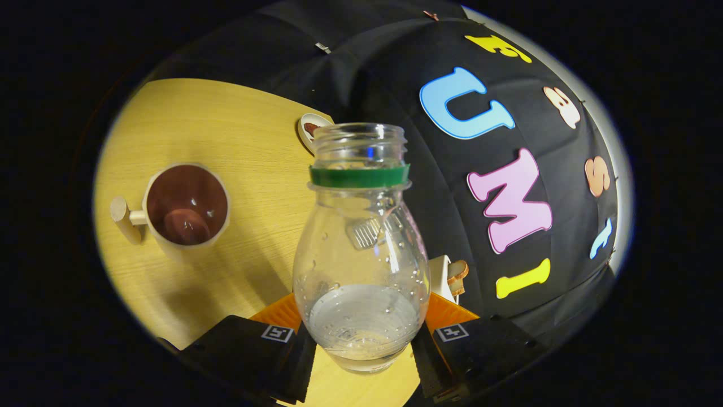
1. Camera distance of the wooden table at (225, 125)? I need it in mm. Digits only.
281
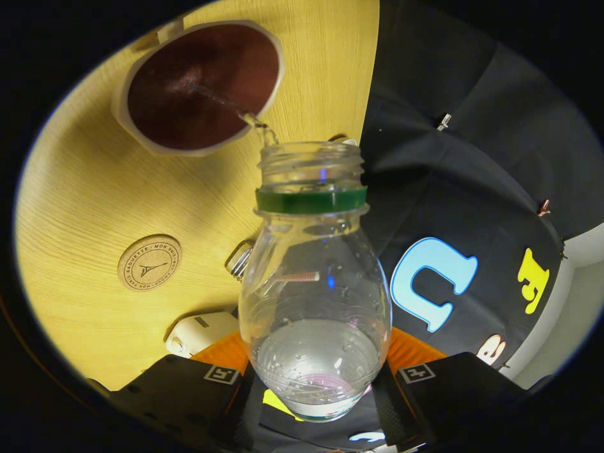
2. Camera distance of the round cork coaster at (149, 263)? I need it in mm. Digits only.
223
